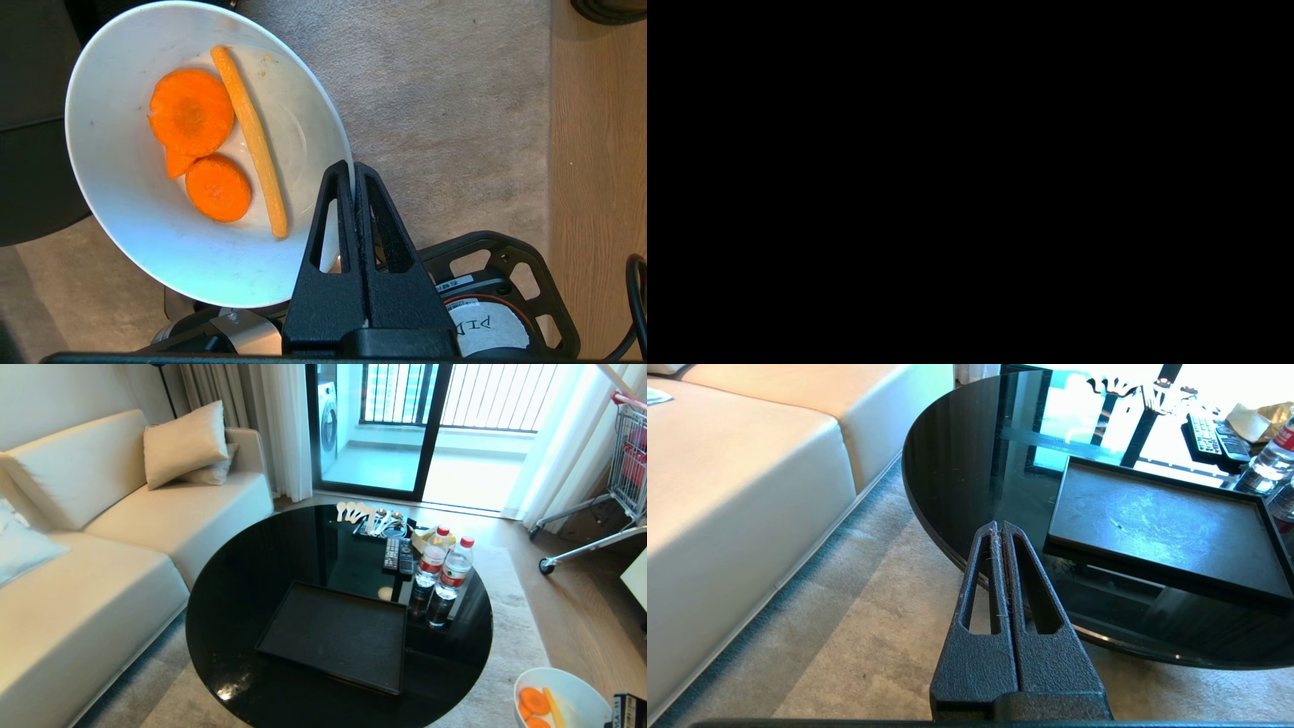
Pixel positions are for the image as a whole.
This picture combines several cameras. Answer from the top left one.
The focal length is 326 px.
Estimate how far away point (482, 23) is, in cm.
65.6
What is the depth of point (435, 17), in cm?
66.2
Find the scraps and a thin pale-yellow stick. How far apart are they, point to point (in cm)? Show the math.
Scraps: pixel (193, 113), depth ≈ 15.1 cm
Thin pale-yellow stick: pixel (250, 136), depth ≈ 15.2 cm
Difference across the image ≈ 2.9 cm
Depth difference = 15.2 − 15.1 = 0.1 cm
Straight-line distance = √(difference across the image² + depth difference²) = √(2.9² + 0.1²) = 2.9 cm
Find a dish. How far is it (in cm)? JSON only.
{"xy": [127, 202], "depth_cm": 15.2}
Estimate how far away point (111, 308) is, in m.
0.995
